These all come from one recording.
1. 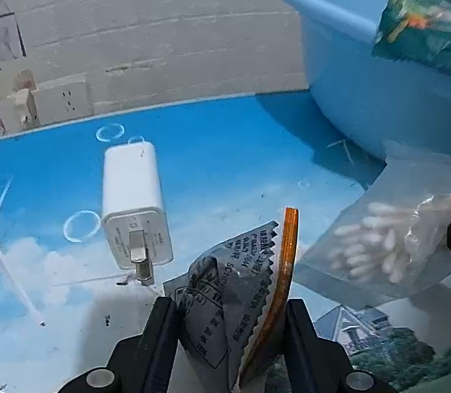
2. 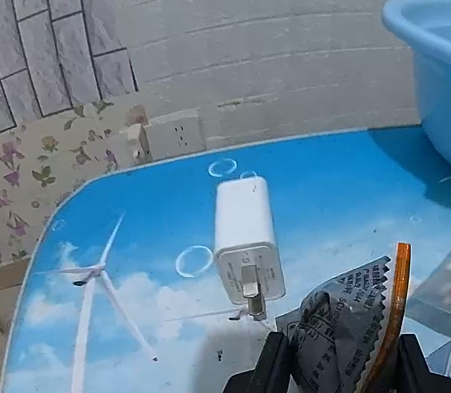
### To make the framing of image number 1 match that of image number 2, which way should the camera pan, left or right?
left

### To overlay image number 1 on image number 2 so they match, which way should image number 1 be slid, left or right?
right

